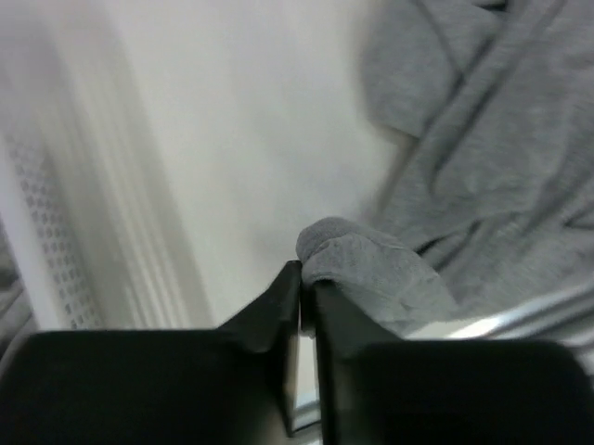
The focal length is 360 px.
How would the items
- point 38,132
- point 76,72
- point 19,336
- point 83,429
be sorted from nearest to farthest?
point 83,429, point 19,336, point 38,132, point 76,72

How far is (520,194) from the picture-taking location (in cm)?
25.3

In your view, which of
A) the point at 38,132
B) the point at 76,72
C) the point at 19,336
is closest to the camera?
the point at 19,336

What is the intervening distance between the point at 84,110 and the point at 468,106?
0.295 m

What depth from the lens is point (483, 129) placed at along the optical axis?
254 mm

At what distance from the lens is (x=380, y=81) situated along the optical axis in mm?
274

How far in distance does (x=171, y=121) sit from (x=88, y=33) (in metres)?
0.096

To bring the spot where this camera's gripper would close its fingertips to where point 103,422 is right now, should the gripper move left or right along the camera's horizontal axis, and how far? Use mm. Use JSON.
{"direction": "left", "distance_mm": 17}

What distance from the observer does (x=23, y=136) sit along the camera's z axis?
8.35 inches

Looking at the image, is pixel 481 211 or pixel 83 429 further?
pixel 481 211

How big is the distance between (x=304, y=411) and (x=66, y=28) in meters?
0.366

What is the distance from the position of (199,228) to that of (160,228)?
3.2 cm

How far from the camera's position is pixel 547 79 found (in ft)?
0.801

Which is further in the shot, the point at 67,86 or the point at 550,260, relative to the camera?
the point at 67,86

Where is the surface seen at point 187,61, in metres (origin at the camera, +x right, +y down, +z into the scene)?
(-0.091, -0.130, 0.289)

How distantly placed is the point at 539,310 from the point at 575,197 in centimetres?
10.0

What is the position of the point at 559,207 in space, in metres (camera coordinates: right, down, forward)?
(0.187, -0.012, 0.260)

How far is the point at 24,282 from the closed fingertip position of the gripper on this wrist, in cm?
15.2

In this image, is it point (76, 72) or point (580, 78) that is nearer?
point (580, 78)

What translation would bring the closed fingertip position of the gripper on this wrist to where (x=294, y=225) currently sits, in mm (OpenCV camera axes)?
(-7, -17, 145)

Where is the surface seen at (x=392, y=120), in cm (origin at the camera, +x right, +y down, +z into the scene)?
(6.9, -7.9, 27.7)

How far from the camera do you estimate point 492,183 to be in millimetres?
256

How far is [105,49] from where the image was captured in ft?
0.944

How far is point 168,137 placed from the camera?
0.954 feet

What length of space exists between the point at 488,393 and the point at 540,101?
280 millimetres

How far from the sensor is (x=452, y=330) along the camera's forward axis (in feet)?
0.980

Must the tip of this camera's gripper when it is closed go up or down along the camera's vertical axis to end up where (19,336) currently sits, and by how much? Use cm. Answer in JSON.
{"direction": "down", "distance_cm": 5.3}
